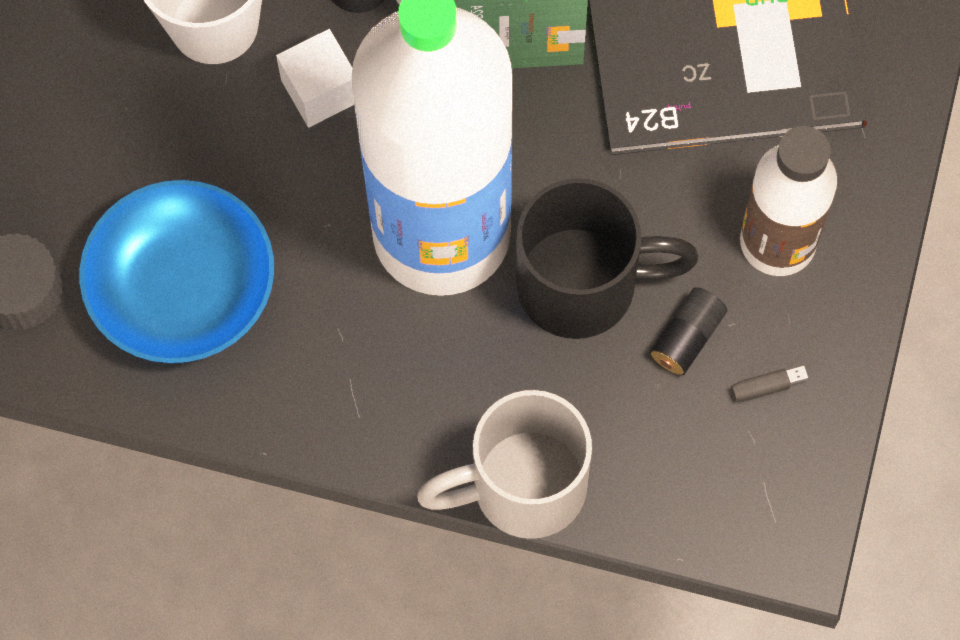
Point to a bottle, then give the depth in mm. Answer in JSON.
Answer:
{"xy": [436, 145], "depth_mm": 1352}

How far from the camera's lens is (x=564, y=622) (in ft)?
7.346

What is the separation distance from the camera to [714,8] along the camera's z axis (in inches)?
63.95

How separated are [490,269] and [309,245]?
11.7cm

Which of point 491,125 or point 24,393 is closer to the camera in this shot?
point 491,125

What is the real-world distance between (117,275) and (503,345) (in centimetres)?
24.7

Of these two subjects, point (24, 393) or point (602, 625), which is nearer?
point (24, 393)

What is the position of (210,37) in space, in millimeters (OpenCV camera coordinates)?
(-170, -178, 1571)

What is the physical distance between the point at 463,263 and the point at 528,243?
53 mm

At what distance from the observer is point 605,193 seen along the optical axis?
1.514 metres

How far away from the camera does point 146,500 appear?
2.280m

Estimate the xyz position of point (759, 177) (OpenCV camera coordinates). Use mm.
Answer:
(166, -85, 1483)

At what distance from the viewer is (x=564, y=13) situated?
1.552 meters

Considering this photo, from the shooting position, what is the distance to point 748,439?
154.0 cm

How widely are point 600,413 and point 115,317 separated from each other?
1.011 feet

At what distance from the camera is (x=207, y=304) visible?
5.146 ft

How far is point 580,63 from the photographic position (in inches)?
63.89

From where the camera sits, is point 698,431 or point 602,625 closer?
point 698,431
